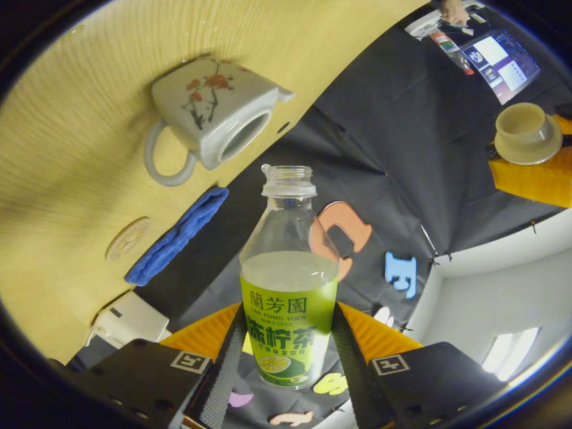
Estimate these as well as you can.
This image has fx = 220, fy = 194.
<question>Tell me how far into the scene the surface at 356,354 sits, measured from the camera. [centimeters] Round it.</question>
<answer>8 cm.</answer>
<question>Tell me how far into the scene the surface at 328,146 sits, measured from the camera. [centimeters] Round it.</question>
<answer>97 cm.</answer>
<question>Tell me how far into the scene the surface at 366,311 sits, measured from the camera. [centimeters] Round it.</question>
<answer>96 cm.</answer>
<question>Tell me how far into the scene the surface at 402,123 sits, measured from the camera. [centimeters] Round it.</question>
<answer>74 cm.</answer>
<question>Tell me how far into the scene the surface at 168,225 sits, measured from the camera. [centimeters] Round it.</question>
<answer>41 cm.</answer>
